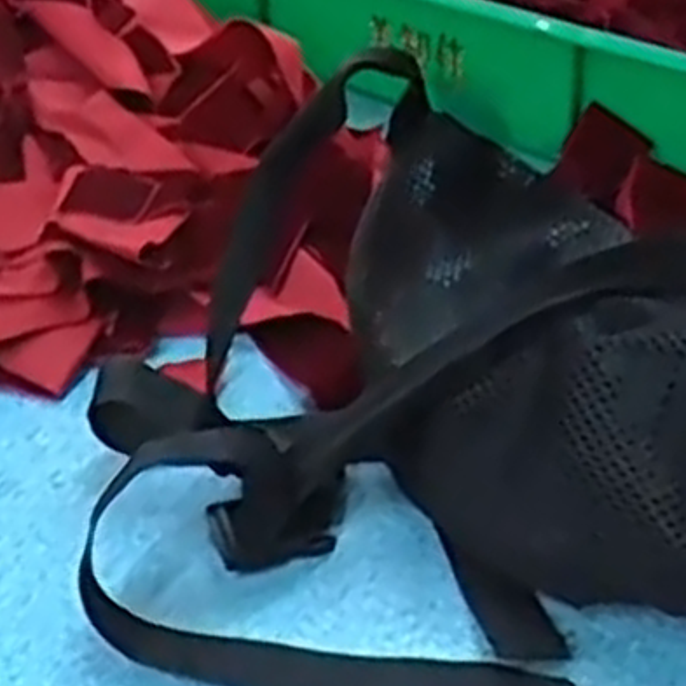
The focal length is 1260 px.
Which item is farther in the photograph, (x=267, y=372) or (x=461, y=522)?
(x=267, y=372)

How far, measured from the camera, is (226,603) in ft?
1.419

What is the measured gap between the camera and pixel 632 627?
0.421 meters

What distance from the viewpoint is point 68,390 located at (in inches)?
20.53

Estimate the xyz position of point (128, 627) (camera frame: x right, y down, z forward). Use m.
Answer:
(-0.069, 0.092, 0.413)

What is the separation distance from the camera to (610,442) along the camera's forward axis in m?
0.394

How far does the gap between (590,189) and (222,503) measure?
0.903 feet

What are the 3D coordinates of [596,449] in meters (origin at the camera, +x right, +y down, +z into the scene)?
(0.080, 0.034, 0.395)

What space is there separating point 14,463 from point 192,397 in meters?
0.080

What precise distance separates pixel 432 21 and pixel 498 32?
0.044 meters

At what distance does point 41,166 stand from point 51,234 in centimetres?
6.1

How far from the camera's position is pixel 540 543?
406 millimetres

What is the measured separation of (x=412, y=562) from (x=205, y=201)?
20.1cm

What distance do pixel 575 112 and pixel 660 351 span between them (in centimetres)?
28.1

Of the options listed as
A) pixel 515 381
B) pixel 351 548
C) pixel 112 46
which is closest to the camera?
pixel 515 381

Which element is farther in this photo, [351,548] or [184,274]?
[184,274]

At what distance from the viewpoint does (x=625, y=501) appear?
1.268 ft

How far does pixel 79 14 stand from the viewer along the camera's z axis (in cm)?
60.3

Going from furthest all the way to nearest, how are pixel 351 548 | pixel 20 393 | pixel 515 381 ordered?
pixel 20 393 → pixel 351 548 → pixel 515 381

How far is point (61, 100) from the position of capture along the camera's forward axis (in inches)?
23.44

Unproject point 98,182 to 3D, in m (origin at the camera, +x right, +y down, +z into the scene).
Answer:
(-0.107, -0.070, 0.554)

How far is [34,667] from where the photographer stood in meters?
0.415

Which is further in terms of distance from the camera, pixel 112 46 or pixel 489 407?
pixel 112 46
